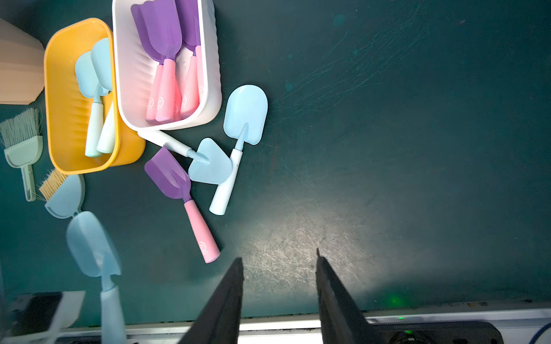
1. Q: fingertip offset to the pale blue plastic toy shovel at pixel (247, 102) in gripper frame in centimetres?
Should be 4.7cm left, 3.1cm up and 26.1cm forward.
